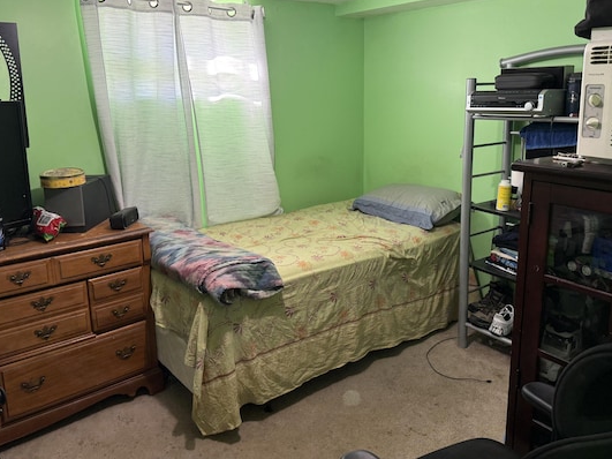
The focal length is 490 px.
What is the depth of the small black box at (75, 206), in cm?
239.5
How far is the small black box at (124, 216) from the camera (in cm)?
244.8
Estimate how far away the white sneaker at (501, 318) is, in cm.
277.5
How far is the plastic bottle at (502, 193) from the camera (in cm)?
274.8
